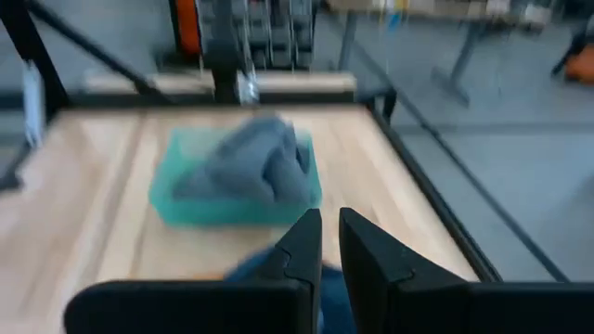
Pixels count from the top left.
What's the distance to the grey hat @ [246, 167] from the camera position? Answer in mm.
426 mm.

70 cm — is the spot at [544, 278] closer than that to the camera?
Nope.

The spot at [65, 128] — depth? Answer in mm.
612 mm.

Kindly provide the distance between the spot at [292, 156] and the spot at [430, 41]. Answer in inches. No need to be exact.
149 in.

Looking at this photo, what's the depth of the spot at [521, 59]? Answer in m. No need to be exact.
3.41 m.

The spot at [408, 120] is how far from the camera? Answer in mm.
2292 mm.

